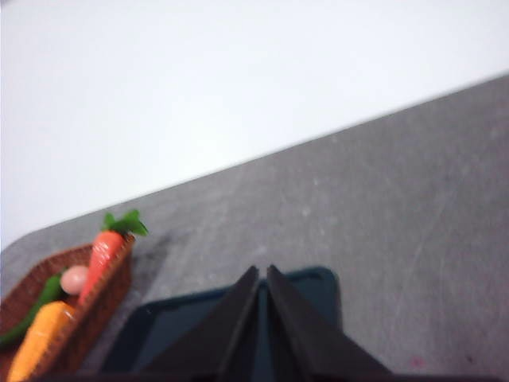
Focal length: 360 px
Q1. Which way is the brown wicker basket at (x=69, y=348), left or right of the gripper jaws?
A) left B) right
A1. A

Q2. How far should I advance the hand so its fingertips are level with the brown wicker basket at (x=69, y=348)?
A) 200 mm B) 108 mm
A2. A

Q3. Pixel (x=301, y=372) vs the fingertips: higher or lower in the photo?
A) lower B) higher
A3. A

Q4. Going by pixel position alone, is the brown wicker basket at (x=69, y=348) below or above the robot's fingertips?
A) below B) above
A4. A

